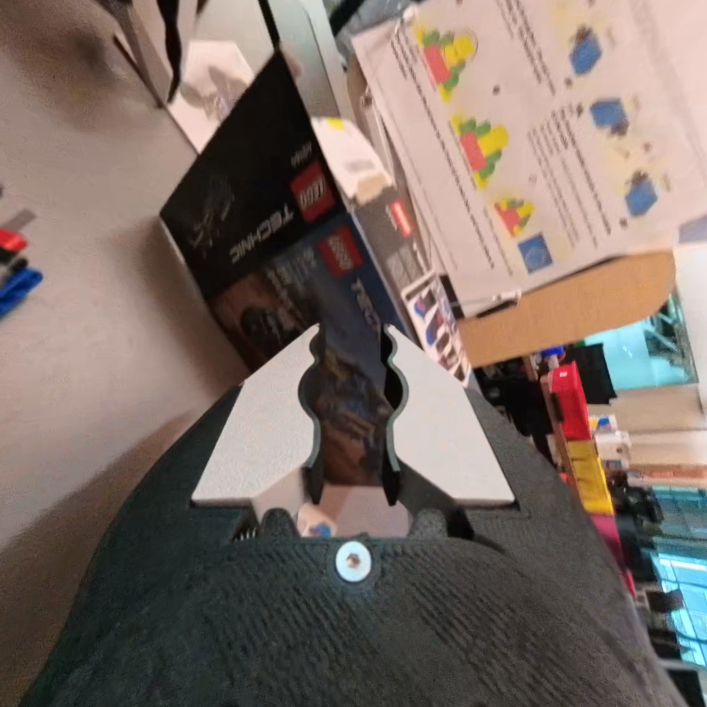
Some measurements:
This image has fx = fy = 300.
Given the spot at pixel [473, 478] and the spot at pixel [249, 44], return the one farther from the camera. The spot at pixel [249, 44].
What's the as-the-crow-flies distance from the spot at pixel [372, 494] to the spot at pixel [221, 280]? Write numbers in words. Twenty-six centimetres.
i need the depth for the spot at pixel [221, 280]
Write numbers in words. Twenty centimetres.
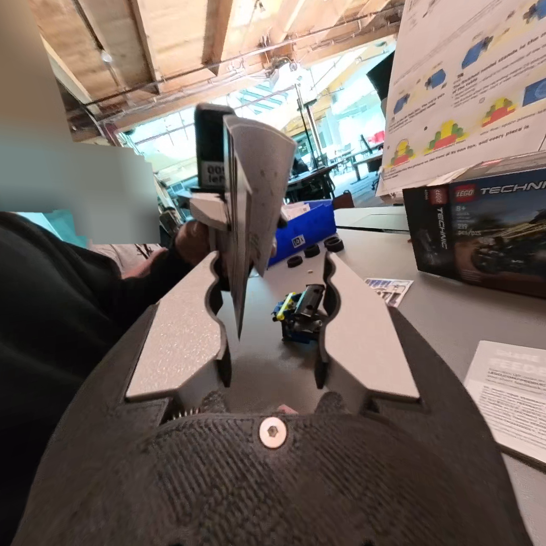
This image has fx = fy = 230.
Given the spot at pixel [24, 295] and the spot at pixel [41, 492], return the one farther from the camera. The spot at pixel [24, 295].
What's the as-the-crow-flies distance from the spot at pixel [41, 492] to the spot at pixel [100, 84]? Write numbers in words. Five hundred seventy-three centimetres.
i need the depth for the spot at pixel [174, 366]
Write numbers in words. Seven centimetres.
